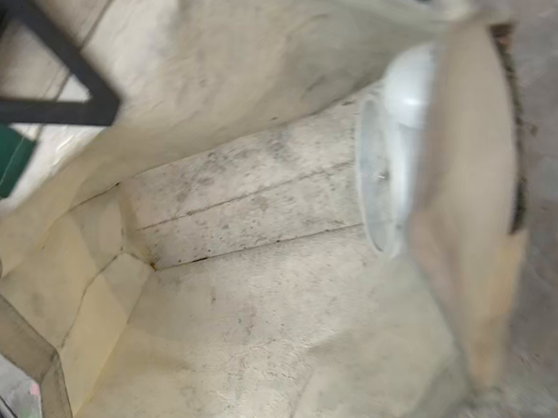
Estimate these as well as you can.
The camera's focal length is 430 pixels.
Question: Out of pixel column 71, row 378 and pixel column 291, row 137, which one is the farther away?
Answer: Pixel column 291, row 137.

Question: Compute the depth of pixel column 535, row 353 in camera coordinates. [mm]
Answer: 289 mm.

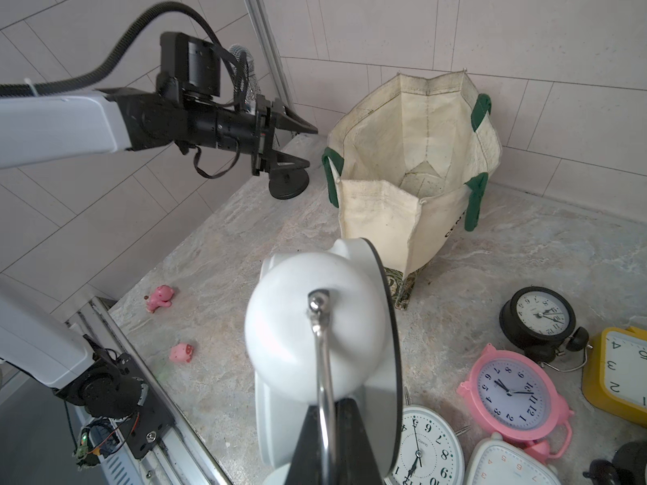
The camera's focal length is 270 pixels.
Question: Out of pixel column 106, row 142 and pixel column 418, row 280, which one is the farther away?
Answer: Pixel column 418, row 280.

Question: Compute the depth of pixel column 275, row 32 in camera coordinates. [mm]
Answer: 784 mm.

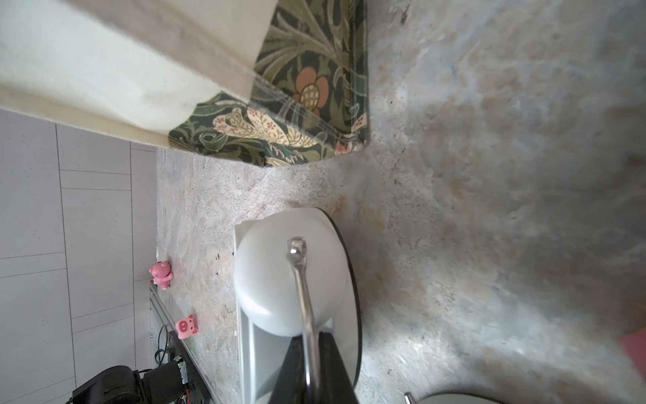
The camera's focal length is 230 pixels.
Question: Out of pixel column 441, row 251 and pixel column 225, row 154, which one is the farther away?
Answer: Pixel column 225, row 154.

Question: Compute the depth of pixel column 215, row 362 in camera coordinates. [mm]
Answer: 361 mm.

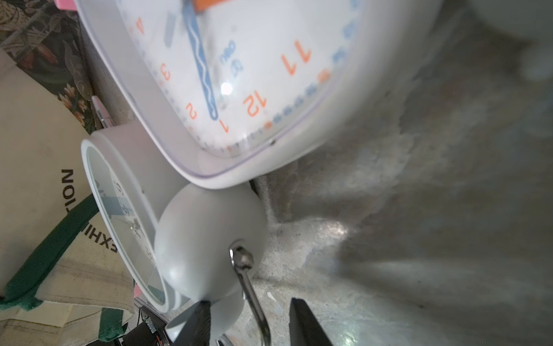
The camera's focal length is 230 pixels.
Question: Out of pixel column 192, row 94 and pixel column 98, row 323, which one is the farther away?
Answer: Pixel column 98, row 323.

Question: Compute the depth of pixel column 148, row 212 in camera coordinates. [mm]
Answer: 92 mm.

